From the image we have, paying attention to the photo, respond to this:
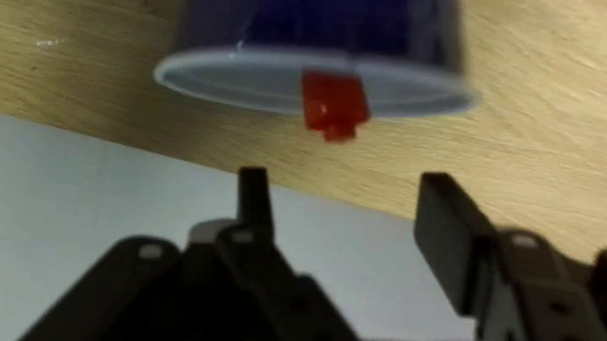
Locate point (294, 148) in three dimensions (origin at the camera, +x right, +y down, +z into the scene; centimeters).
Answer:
(-0.6, -1.3, 36.3)

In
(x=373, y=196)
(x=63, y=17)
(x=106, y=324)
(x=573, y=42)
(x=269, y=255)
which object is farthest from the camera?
(x=373, y=196)

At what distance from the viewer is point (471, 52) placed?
335 mm

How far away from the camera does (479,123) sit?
1.219ft

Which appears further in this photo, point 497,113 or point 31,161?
point 31,161

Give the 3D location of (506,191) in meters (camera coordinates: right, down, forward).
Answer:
(0.129, 0.013, 0.419)

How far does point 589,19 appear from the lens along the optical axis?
33.1 centimetres

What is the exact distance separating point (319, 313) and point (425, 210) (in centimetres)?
7.8

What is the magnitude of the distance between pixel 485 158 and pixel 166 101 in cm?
19.9

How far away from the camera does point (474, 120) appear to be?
370mm

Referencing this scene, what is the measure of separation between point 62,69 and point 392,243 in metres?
0.44

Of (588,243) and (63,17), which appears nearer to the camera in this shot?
(63,17)

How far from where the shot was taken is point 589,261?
1.596 feet

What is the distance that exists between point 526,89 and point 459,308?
0.24 meters

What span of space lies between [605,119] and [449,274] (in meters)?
0.28

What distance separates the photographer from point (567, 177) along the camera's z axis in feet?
1.37

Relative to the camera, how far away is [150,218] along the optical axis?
0.63 meters

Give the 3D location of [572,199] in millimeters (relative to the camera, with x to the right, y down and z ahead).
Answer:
(175, 19, 434)

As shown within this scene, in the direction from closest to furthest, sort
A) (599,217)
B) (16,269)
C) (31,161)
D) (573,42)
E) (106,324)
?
1. (106,324)
2. (573,42)
3. (599,217)
4. (31,161)
5. (16,269)

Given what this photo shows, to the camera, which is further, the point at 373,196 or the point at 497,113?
the point at 373,196

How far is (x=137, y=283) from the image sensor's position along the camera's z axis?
0.11 metres

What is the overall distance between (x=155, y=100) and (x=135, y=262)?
0.737 feet

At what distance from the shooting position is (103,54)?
0.30 m
